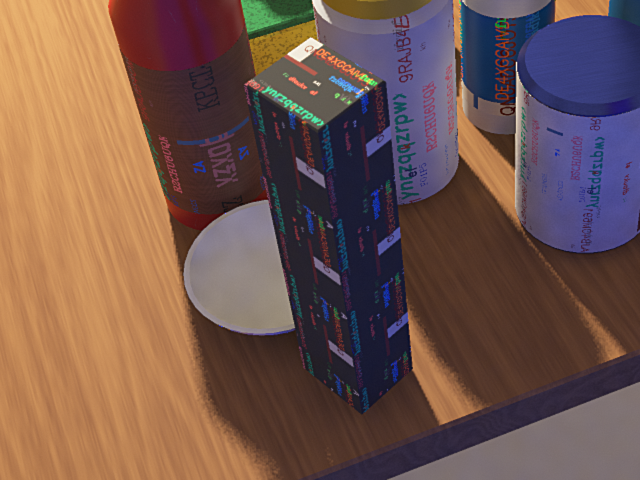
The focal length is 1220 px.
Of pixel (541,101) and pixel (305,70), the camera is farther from pixel (541,101).
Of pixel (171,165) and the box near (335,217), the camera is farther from pixel (171,165).
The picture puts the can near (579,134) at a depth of 59.3 cm.
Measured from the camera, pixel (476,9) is 66.8 cm away.
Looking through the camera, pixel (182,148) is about 65.4 cm away.
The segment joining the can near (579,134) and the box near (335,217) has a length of 15.6 cm.
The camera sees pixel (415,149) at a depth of 66.3 cm.
